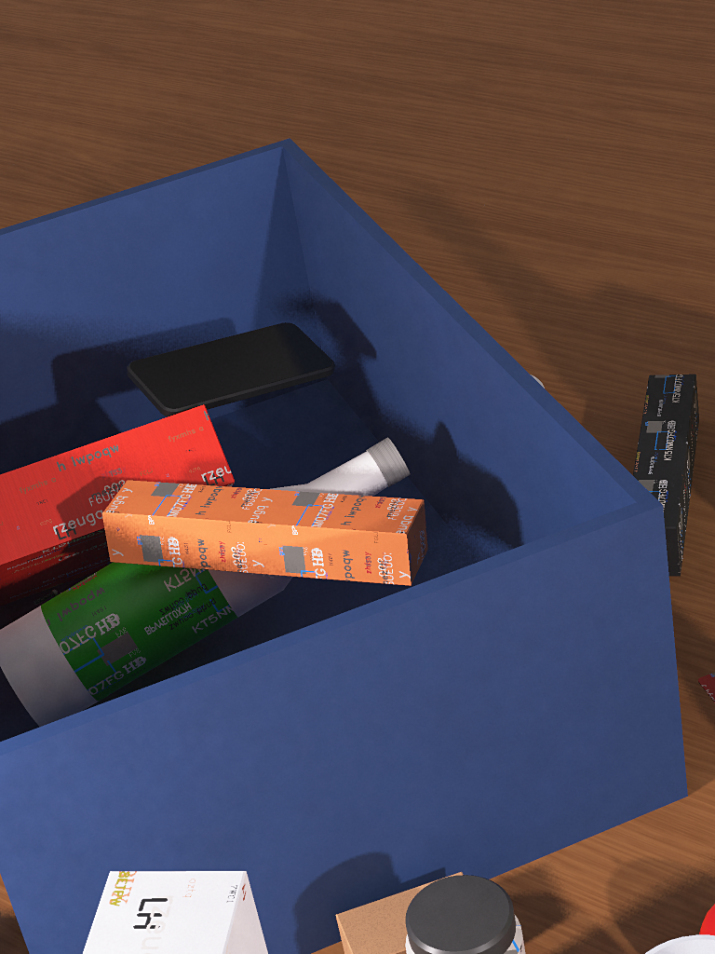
At what distance from the camera does the box at pixel (x=267, y=532) appear, in m? Tell me briefly.
1.25 metres, roughly.
What's the z-distance of the phone at pixel (x=230, y=369) from the camera, in m? Tell me briefly.
I'd say 1.43 metres.
Let me check the distance from the bottle at pixel (x=148, y=612) to the phone at pixel (x=230, y=369). Answer in m. Tell me briefly.
I get 0.22 metres.
I'd like the distance from the camera to the surface at (x=155, y=62). Answer in m. Tell me briefly.
Its depth is about 2.34 metres.
